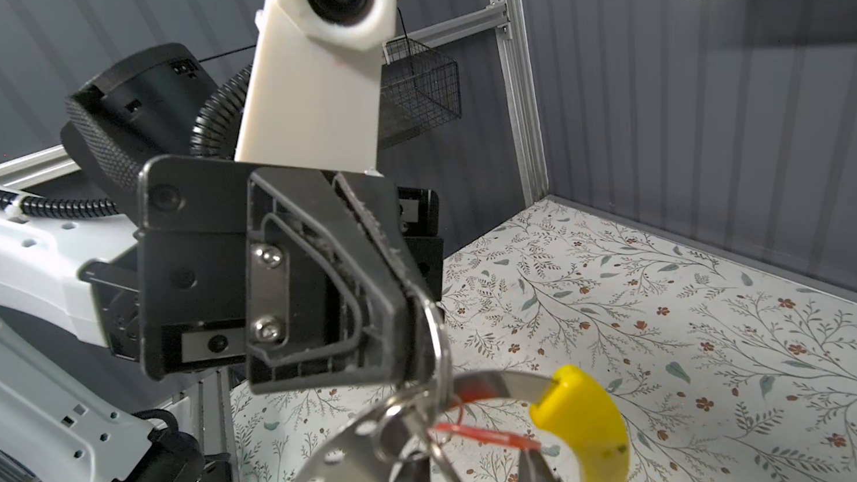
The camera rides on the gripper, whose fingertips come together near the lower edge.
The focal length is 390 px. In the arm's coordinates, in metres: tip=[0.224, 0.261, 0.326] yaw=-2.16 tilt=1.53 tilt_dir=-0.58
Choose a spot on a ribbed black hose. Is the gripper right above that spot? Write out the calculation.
Ribbed black hose: at (218, 117)
Spot straight below the gripper: (470, 471)
Offset right in the image ≈ -0.083 m
Offset up in the image ≈ 0.099 m
Image right, in the arm's axes = (cos(yaw), sin(yaw)) = (cos(-2.16), sin(-2.16)) = (-0.556, -0.831)
Image up, in the arm's axes = (-sin(yaw), cos(yaw)) = (0.831, -0.556)
Move = offset right × image right + offset up × image up = -0.083 × (-0.556, -0.831) + 0.099 × (0.831, -0.556) = (0.128, 0.014) m
Target = tip + move = (0.224, 0.261) + (0.128, 0.014) = (0.352, 0.275) m
Length of the move = √(0.128² + 0.014²) = 0.129 m
Lined up (within 0.02 m)? 0.129 ≥ 0.02, so no
